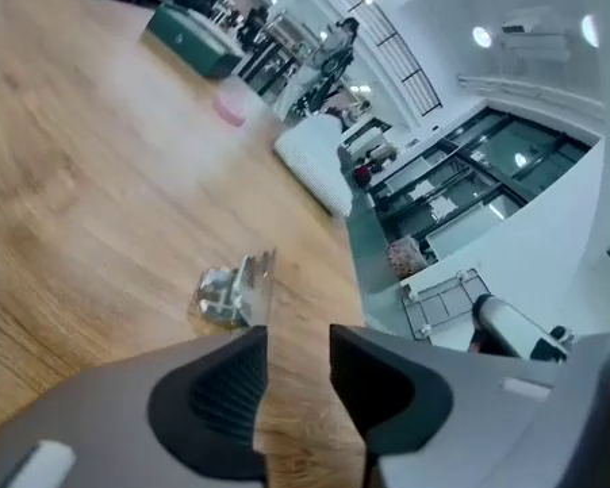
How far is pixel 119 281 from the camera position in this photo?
0.374 feet

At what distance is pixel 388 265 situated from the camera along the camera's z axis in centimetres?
327.9

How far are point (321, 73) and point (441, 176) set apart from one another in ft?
11.684

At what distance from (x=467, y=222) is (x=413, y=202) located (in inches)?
51.15

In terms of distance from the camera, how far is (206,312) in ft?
0.526

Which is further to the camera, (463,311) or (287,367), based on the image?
(463,311)

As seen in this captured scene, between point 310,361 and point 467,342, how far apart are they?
2786 millimetres

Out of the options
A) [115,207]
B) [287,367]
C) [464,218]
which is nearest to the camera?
[115,207]

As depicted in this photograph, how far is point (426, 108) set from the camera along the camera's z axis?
4.562 metres

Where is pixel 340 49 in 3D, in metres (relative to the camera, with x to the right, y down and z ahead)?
(0.400, -2.050, 1.603)

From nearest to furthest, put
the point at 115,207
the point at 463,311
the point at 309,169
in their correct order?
1. the point at 115,207
2. the point at 309,169
3. the point at 463,311

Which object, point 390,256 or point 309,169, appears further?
point 390,256

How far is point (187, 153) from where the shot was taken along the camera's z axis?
23.2cm

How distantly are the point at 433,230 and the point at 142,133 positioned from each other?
4.233 meters

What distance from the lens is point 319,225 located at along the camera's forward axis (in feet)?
1.519

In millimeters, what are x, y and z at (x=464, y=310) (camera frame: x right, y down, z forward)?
(1967, 848, 2137)

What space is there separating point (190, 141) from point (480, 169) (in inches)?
195.03

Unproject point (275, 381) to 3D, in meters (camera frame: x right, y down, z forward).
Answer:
(-0.027, 0.134, 0.178)

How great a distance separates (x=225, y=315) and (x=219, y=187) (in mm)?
172

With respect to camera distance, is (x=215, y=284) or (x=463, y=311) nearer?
(x=215, y=284)

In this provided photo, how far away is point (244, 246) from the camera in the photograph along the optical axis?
0.791ft

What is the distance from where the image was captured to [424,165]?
444.4cm

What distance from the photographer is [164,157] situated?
0.196 metres
